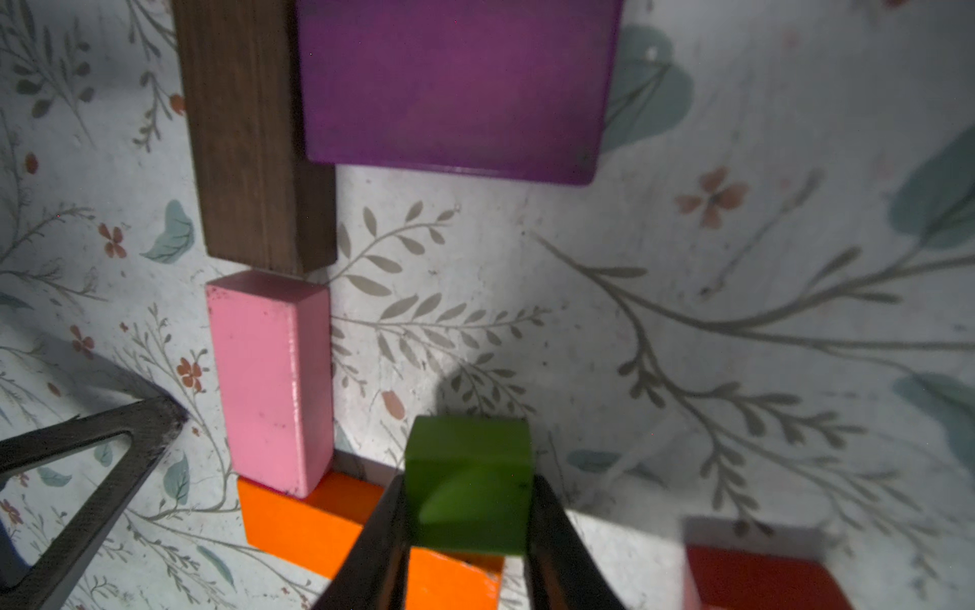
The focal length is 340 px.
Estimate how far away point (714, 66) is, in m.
0.06
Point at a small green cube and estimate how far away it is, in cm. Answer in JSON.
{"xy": [468, 458], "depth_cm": 7.8}
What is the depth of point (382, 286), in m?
0.09
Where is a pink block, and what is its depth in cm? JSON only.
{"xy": [269, 312], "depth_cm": 8.8}
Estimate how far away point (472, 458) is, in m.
0.08
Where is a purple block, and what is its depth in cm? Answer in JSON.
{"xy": [445, 85], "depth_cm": 6.1}
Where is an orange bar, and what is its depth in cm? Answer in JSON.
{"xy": [306, 530], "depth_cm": 11.0}
